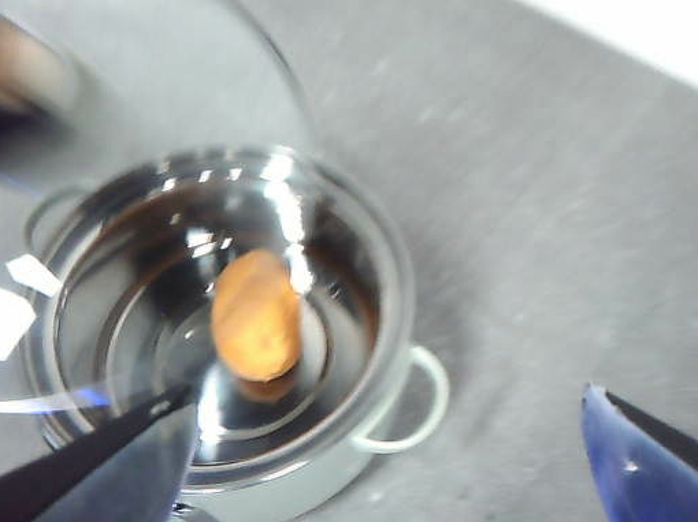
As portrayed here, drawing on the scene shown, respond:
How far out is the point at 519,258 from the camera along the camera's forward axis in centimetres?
56.3

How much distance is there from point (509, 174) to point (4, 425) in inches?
19.30

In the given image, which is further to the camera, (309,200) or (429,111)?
(429,111)

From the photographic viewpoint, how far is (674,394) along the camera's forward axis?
494 mm

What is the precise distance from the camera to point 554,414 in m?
0.488

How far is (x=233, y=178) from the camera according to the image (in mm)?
453

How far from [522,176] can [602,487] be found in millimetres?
525

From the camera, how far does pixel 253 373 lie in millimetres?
425

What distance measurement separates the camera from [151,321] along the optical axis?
48.7 centimetres

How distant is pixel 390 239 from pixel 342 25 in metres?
0.405

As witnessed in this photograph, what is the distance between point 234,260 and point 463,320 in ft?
0.657

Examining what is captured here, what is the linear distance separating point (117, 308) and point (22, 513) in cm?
40.8

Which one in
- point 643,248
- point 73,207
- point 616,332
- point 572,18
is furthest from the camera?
point 572,18

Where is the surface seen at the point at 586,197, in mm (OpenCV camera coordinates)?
(234, -63, 597)

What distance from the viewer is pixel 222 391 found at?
1.561 feet

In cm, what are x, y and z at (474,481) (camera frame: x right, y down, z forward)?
(9.6, 16.9, 46.2)

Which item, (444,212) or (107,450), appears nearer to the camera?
(107,450)

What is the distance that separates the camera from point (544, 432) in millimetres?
481

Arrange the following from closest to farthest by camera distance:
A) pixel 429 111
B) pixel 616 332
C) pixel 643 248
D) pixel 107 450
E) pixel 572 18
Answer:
pixel 107 450, pixel 616 332, pixel 643 248, pixel 429 111, pixel 572 18

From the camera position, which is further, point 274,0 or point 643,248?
point 274,0

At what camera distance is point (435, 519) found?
1.473 ft

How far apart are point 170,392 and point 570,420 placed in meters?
0.435

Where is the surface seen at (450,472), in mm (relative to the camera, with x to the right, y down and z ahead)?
(78, 163, 466)
